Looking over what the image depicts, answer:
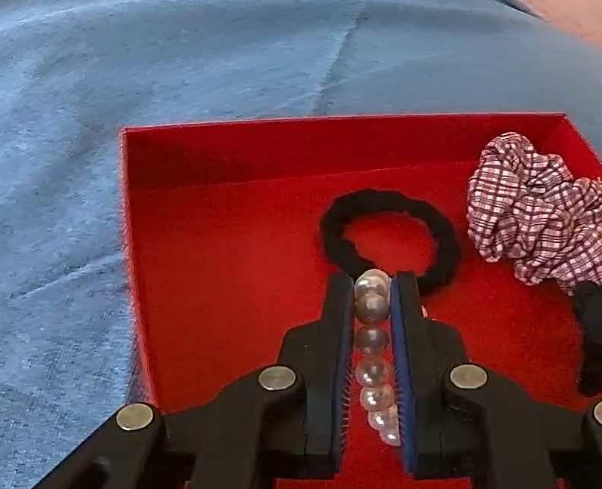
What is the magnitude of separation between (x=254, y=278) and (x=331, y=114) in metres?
0.11

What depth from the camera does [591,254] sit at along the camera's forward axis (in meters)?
0.18

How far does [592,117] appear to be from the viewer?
0.987 ft

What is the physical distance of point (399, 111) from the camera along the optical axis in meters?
0.26

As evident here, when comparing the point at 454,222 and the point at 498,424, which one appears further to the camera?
the point at 454,222

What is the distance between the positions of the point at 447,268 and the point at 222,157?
10.4 centimetres

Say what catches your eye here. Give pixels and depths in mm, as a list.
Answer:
- red tray (166, 236): 178 mm
- blue cloth (0, 130): 183 mm
- checked scrunchie (539, 217): 181 mm

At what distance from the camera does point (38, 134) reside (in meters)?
0.19

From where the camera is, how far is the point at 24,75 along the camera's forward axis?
19.7 centimetres

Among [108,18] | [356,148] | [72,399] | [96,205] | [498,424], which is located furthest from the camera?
[108,18]

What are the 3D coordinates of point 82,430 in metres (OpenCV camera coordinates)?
(-0.074, 0.064, 0.134)

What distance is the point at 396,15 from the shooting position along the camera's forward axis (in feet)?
1.03

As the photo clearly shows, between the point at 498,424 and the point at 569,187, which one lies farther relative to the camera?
the point at 569,187

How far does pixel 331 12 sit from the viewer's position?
0.958 ft

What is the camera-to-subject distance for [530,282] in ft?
0.63

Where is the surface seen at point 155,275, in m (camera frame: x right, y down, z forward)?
(-0.055, 0.013, 0.168)

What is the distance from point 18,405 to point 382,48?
0.29 meters

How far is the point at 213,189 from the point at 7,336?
106 mm
